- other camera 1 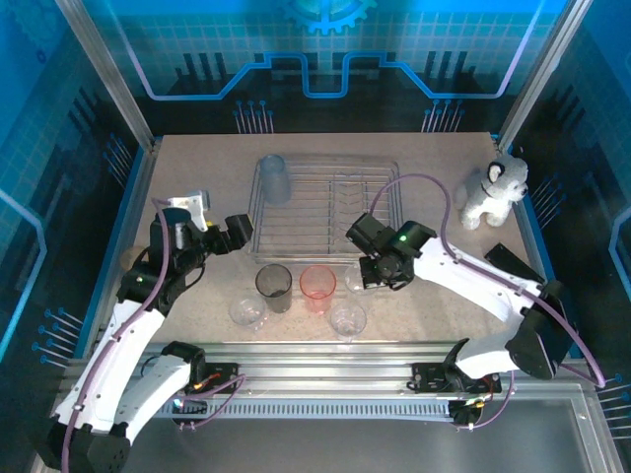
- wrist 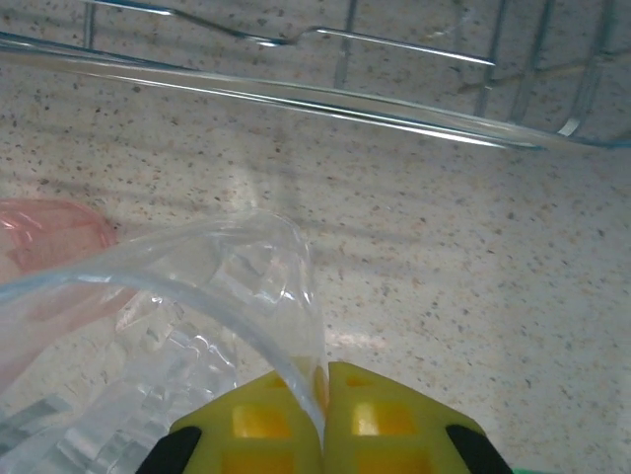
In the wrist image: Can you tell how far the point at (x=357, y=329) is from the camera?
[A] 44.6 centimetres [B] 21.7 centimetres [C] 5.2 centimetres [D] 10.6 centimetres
B

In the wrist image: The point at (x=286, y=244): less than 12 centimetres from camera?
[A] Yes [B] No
B

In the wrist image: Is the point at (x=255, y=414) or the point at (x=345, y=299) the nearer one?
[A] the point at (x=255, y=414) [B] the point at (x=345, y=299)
A

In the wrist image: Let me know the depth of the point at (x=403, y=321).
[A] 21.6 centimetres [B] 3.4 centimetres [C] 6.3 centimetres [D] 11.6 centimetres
A

